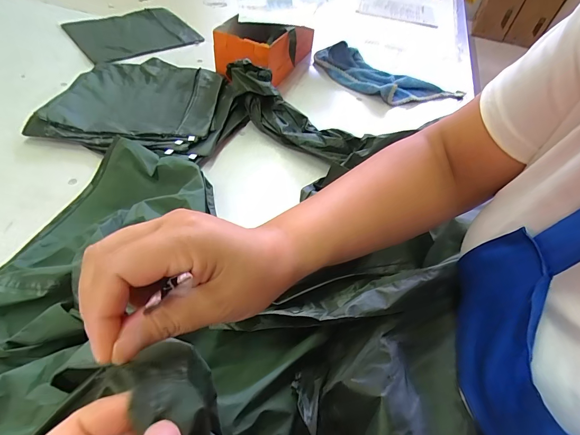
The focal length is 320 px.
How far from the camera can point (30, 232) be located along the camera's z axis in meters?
0.495

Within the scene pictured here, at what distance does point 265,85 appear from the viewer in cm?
67.7

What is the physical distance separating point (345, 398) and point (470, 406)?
136mm

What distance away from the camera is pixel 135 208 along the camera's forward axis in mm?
462

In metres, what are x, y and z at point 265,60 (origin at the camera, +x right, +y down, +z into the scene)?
(-0.062, -0.393, 0.806)

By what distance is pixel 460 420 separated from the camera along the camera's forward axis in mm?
336

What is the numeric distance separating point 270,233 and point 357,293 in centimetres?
24.5

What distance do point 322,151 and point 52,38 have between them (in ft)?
2.488

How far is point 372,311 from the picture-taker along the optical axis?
38.7 cm

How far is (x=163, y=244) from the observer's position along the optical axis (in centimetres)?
15.3

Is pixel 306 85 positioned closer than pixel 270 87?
No

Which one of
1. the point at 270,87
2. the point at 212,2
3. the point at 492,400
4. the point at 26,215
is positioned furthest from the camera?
the point at 212,2

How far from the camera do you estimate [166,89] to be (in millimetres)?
754

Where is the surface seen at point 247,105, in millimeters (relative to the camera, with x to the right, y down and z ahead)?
(-93, -245, 702)

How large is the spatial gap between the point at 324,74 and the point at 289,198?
46.8 cm

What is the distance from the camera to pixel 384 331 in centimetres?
38.3

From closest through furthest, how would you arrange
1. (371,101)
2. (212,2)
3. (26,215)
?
(26,215)
(371,101)
(212,2)

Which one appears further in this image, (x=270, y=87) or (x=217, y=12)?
(x=217, y=12)

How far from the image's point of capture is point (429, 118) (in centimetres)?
90.1

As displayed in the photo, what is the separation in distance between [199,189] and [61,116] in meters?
0.361

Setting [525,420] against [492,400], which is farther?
[492,400]

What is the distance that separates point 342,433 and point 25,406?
324mm

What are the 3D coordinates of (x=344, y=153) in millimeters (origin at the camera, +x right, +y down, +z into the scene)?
(105, -124, 626)
